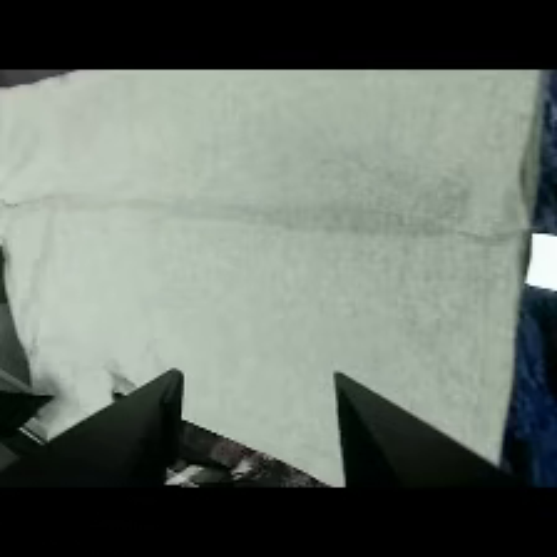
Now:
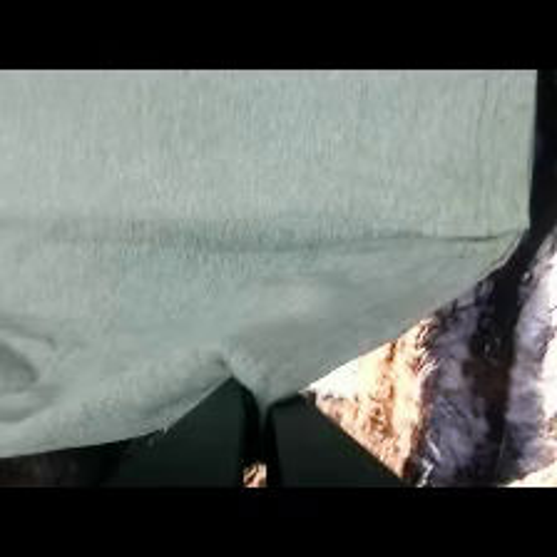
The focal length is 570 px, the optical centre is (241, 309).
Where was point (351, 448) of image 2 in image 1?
on the gripper
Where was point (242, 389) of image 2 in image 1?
on the gripper
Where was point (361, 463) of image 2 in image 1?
on the gripper
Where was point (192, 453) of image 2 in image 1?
on the gripper
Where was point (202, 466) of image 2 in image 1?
on the gripper
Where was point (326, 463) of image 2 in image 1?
on the gripper
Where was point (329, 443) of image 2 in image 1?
on the gripper
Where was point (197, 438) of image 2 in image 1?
on the gripper
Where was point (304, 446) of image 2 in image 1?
on the gripper
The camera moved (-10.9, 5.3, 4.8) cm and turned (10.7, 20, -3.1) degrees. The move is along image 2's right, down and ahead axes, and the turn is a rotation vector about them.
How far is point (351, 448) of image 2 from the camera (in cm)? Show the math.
Same point in image 1: it moves with the camera, so can't triangulate
Estimated depth ≈ 13.6 cm
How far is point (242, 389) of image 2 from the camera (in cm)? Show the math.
Same point in image 1: it moves with the camera, so can't triangulate
Estimated depth ≈ 17.6 cm
